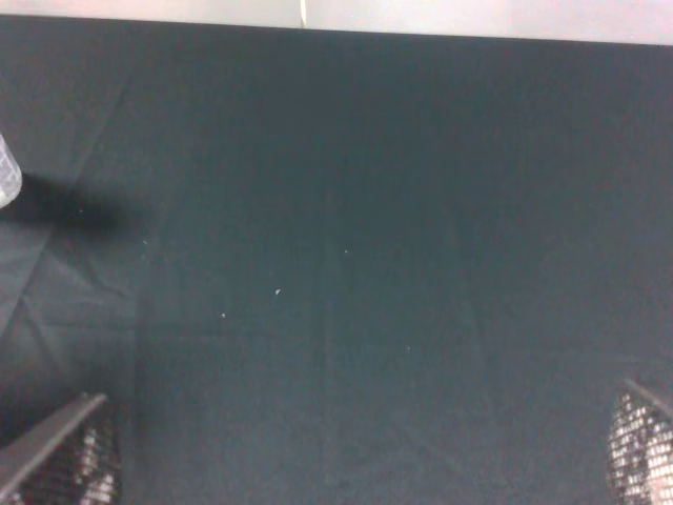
* **camera range to point 270,110:** 57 cm
* **camera range to point 514,386:** 40 cm
* **camera range to point 166,93:** 59 cm
* **camera range to point 273,240:** 47 cm
* **camera range to point 120,357:** 41 cm
* **camera range to point 600,453:** 37 cm
* **camera range to point 43,378:** 40 cm
